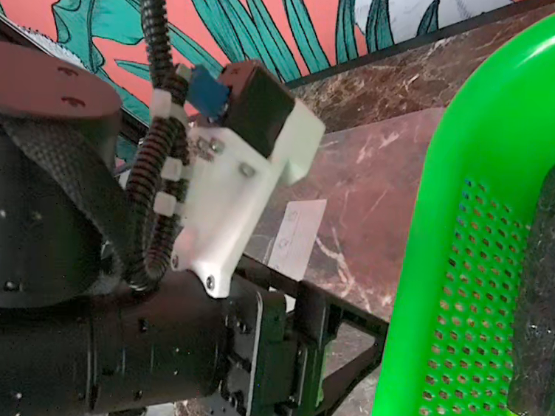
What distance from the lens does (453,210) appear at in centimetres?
25.9

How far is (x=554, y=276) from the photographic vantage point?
257 millimetres

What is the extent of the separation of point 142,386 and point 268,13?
1.531ft

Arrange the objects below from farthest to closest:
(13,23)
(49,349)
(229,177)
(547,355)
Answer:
(13,23) > (547,355) > (229,177) > (49,349)

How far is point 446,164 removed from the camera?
0.267 m

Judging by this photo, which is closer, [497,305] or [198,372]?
[198,372]

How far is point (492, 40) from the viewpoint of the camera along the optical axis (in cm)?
41.8

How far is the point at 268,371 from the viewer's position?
186 mm

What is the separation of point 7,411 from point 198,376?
67mm

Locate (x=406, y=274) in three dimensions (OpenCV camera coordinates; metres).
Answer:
(0.065, 0.033, 0.247)

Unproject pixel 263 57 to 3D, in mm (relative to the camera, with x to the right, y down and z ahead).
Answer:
(-15, -156, 624)

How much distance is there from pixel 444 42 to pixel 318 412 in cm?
35.0

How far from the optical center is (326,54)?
0.584 meters

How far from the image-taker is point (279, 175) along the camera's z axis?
0.643 feet

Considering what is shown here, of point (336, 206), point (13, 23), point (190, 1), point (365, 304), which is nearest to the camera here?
point (365, 304)

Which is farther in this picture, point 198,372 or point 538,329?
point 538,329

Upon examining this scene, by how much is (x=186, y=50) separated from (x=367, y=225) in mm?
365

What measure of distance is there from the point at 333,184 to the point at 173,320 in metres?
0.310

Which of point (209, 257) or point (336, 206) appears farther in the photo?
point (336, 206)

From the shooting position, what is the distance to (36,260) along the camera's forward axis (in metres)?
0.129

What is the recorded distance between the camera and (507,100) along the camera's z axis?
272 mm

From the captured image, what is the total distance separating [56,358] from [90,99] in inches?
2.89

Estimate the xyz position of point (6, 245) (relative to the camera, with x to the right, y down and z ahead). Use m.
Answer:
(-0.067, 0.009, 0.125)
